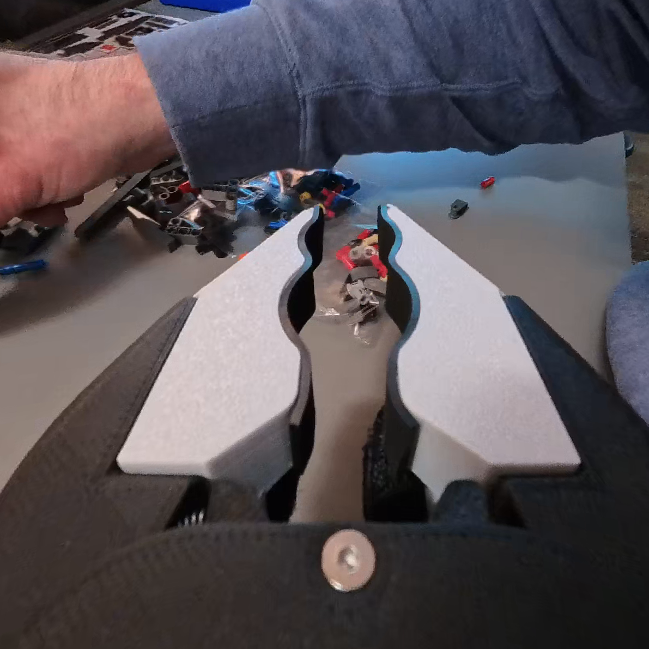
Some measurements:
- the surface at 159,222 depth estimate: 28.1 centimetres
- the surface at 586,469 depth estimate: 6.4 centimetres
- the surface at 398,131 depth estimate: 22.7 centimetres
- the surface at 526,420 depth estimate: 7.0 centimetres
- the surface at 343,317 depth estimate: 24.4 centimetres
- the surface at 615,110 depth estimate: 21.7 centimetres
